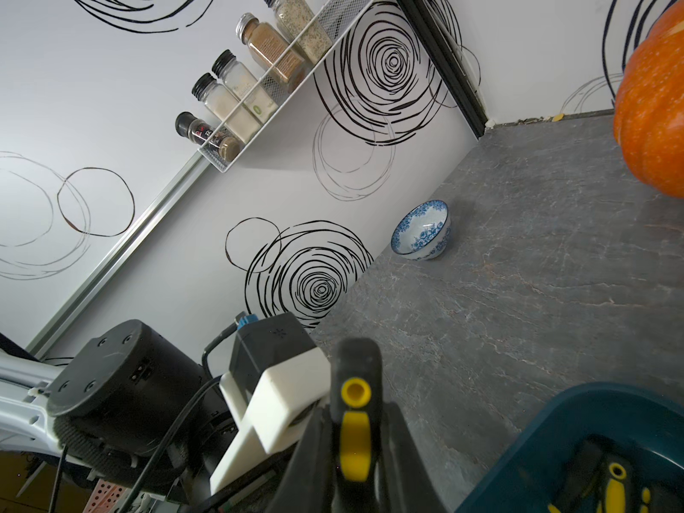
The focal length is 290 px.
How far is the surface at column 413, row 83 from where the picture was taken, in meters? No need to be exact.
0.64 meters
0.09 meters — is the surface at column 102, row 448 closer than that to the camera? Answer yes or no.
No
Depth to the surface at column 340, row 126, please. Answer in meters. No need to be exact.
0.62 meters
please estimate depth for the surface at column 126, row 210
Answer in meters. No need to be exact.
0.56 meters
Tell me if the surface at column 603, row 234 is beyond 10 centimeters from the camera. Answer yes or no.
Yes
